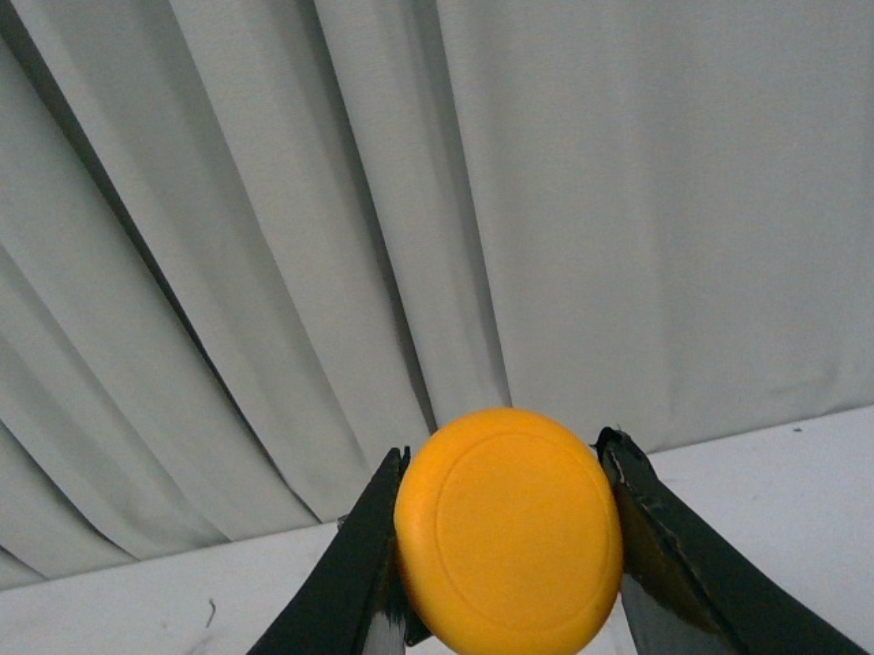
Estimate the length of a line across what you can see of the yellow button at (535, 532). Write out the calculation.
Physical size ≈ 3.3 cm
Opposite edges: (398, 532), (619, 532)
Size in the image = 619 − 398 = 221 px
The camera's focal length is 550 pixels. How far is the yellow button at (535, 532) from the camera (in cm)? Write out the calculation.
Distance from the camera = focal length × physical size ÷ size in the image = 550 × 3.3 ÷ 221 = 8.2 cm
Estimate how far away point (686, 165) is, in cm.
37.3
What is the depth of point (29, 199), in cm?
38.7
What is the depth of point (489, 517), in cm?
7.9
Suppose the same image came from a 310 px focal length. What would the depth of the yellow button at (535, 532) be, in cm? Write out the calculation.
Distance from the camera = focal length × physical size ÷ size in the image = 310 × 3.3 ÷ 221 = 4.6 cm
